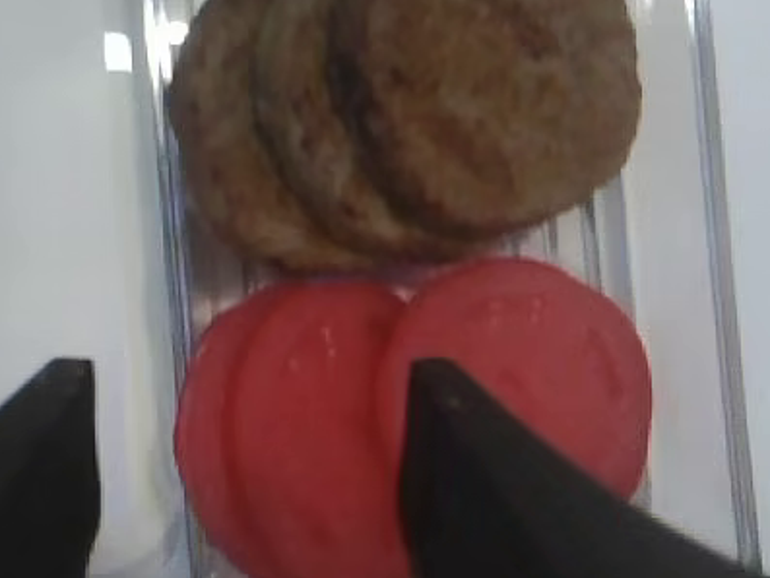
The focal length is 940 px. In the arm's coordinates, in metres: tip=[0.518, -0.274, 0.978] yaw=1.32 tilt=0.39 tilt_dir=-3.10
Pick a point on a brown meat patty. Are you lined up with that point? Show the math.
Brown meat patty: at (241, 196)
Going straight down, the gripper lands at: (298, 336)
Gap right in the image ≈ -0.014 m
Gap up in the image ≈ 0.034 m
Image right, in the arm's axes = (cos(yaw), sin(yaw)) = (cos(1.32), sin(1.32)) = (0.248, 0.969)
Image up, in the arm's axes = (-sin(yaw), cos(yaw)) = (-0.969, 0.248)
Move = gap right × image right + gap up × image up = -0.014 × (0.248, 0.969) + 0.034 × (-0.969, 0.248) = (-0.036, -0.005) m
New position = tip + move = (0.518, -0.274) + (-0.036, -0.005) = (0.482, -0.279) m
Length of the move = √((-0.036)² + (-0.005)²) = 0.036 m
Lined up (within 0.02 m)? 0.036 ≥ 0.02, so no
